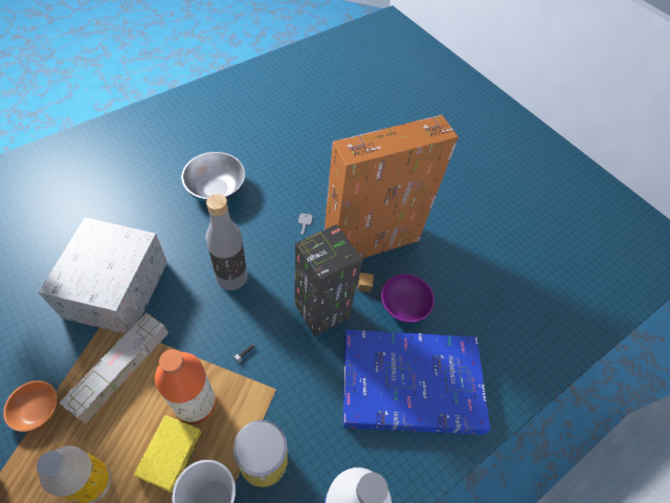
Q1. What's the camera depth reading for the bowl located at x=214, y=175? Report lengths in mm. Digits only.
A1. 1072

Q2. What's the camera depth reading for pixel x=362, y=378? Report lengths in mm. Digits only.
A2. 824

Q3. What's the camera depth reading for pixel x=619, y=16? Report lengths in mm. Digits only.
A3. 992

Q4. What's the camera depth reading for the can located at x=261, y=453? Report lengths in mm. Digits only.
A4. 673

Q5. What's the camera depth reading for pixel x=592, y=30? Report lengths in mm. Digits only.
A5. 1048

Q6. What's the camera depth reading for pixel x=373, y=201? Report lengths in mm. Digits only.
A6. 836

